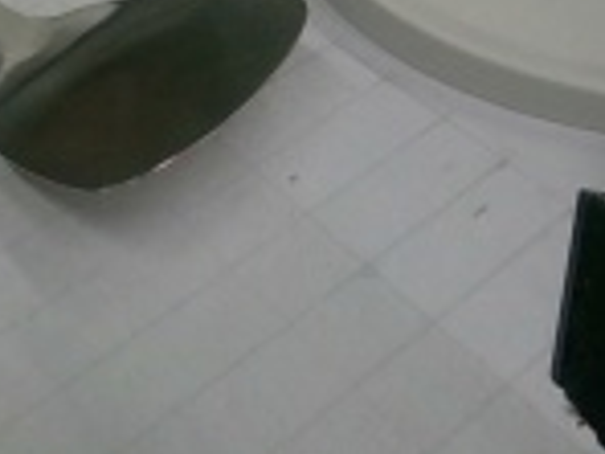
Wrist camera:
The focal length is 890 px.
Prompt: Camera distance of the point at 79,361 in mm? Just the number.
Response: 187

Prompt: Checking: how far is the point at 22,55 from the point at 112,435 in mm? Just the number.
Response: 120

Prompt: Estimate the camera's range to the point at 55,10. (in mm) Just the number.
Response: 257

Prompt: Report the depth value at the point at 22,55. (in mm) Just the number.
Response: 243

Prompt: Relative to the point at 586,276, how far back does the point at 112,435 sit in mm? Just the number.
Response: 76

Prompt: I want to know how far the point at 513,394 is from the camera. (in mm) Just the number.
Response: 190

